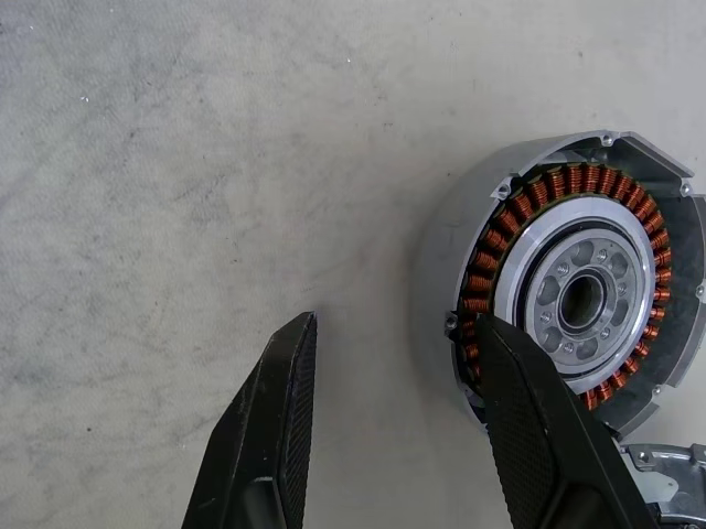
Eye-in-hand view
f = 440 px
distance camera point (577, 294)
Reply in plain English.
Answer:
The image puts point (577, 294) at a depth of 4.6 inches.
Depth of point (42, 323) from the viewer? Reply in plain English.
Answer:
Along the camera's viewing axis, point (42, 323) is 3.5 inches out.
Could you estimate how far point (495, 454) is from the camera? Reply in plain English.
Answer:
The image puts point (495, 454) at a depth of 3.4 inches.
